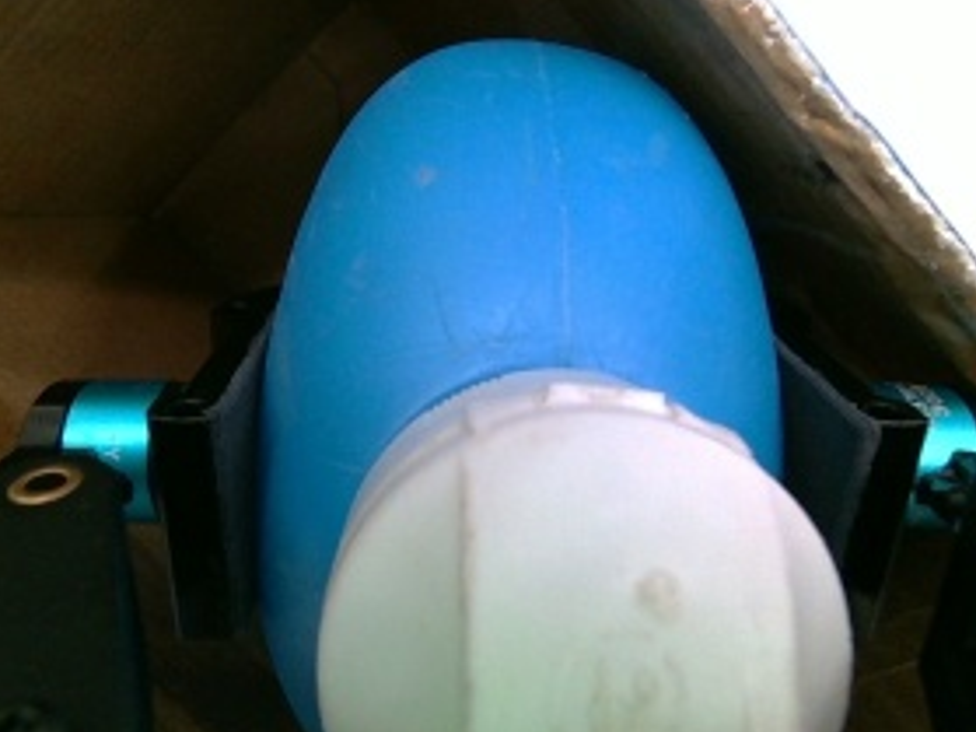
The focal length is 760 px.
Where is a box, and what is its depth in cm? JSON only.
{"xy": [29, 96], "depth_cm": 12.3}
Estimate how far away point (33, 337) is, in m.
0.127
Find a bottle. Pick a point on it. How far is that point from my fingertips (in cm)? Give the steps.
Where the fingertips would meet: at (498, 375), depth: about 11.4 cm
Bottle: at (550, 292), depth: about 7.5 cm
Ahead = object depth - fingertip depth = 7.5 - 11.4 = -3.9 cm
Right of the fingertips: about 0.2 cm
Down from the fingertips: about -1.1 cm
Total distance = sqrt(ahead^2 + right^2 + down^2) = sqrt((-3.9)^2 + 0.2^2 + (-1.1)^2) = 4.1 cm
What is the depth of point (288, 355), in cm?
8.3
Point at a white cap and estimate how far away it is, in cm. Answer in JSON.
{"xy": [585, 593], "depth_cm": 5.2}
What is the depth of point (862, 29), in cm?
22.6
